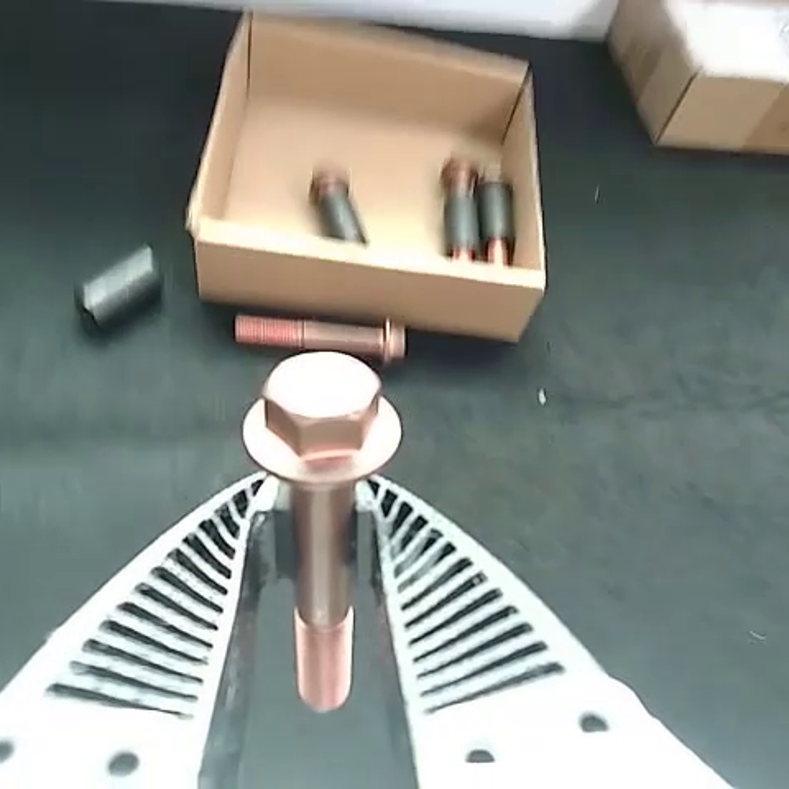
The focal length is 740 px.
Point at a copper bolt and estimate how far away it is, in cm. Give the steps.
Pixel: (382, 344)
Endpoints: (235, 335), (405, 343)
Apparent size = √((405 − 235)² + (343 − 335)²) = 170 px
True size ≈ 7.3 cm
Distance = focal length × true size ÷ apparent size = 740 × 7.3 ÷ 170 = 31.8 cm
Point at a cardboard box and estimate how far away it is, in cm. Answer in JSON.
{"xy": [691, 107], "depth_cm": 44.5}
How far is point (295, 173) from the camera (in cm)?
37.1
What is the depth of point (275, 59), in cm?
38.2
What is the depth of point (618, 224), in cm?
42.7
